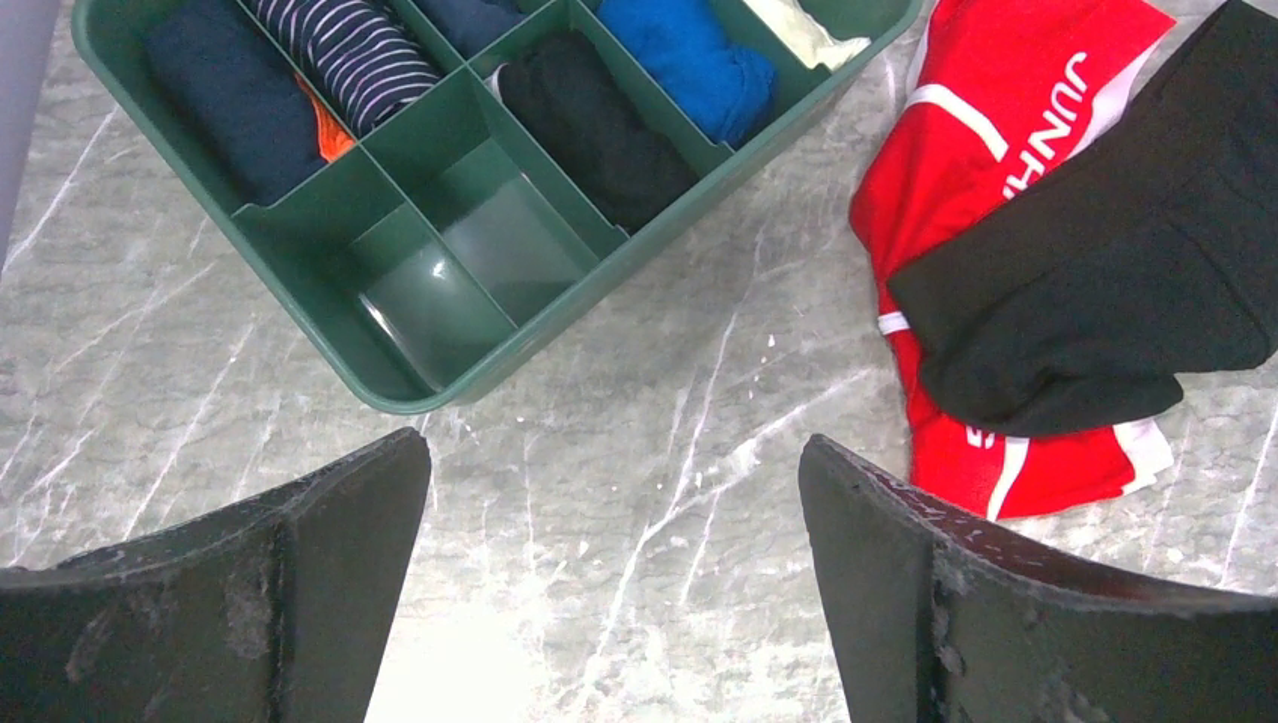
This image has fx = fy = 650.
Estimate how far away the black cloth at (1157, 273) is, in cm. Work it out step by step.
Physical size ≈ 13.5 cm
Edges: (1066, 163), (1236, 368)
Apparent size = √((1236 − 1066)² + (368 − 163)²) = 266 px
Depth = focal length × physical size ÷ apparent size = 650 × 13.5 ÷ 266 = 33.0 cm
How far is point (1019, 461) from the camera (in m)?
0.33
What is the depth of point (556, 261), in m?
0.34
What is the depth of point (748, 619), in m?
0.32
